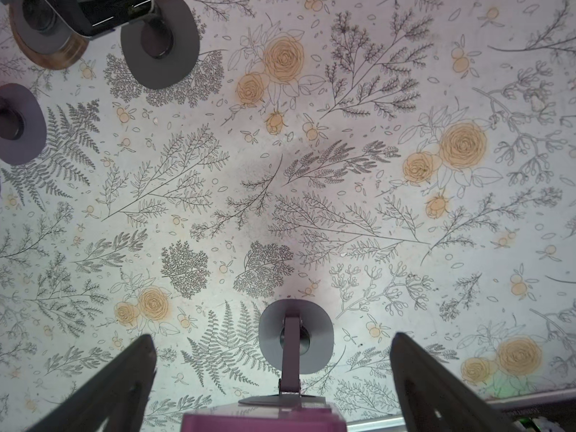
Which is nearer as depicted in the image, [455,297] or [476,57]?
[476,57]

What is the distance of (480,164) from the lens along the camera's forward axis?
232 millimetres

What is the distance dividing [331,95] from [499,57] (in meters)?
0.14

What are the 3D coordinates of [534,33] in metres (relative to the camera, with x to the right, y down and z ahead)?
(0.206, -0.144, 0.213)

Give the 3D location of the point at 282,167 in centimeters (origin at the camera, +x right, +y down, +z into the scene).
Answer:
(-0.6, -4.6, 24.5)

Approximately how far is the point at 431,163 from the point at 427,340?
0.17 m

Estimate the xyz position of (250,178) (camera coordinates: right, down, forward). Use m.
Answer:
(-0.040, -0.037, 0.249)

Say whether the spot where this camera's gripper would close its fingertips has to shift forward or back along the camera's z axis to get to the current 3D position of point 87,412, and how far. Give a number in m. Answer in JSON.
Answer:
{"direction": "back", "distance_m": 0.035}

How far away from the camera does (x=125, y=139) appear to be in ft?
0.83

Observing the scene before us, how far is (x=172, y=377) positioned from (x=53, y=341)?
0.550 ft

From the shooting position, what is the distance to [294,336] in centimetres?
24.3

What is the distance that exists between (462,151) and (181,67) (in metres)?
0.28

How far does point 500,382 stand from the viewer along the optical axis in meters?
0.26

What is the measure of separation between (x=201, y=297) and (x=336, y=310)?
0.15 meters

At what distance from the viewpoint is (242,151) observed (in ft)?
0.81

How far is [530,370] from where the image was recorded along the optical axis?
0.26 m

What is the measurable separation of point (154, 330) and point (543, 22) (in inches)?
18.60

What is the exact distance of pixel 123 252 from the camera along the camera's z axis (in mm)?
273

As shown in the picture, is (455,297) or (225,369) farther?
(225,369)

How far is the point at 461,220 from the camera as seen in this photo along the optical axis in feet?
0.79

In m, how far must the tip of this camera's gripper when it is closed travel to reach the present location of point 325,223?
0.17

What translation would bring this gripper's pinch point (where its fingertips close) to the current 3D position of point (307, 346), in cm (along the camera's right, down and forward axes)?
(2.7, 8.3, 17.1)

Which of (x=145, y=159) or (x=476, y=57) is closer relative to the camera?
(x=476, y=57)

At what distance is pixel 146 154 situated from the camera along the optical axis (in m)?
0.25

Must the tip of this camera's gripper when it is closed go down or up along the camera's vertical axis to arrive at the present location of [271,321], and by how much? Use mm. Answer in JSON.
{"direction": "down", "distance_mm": 61}
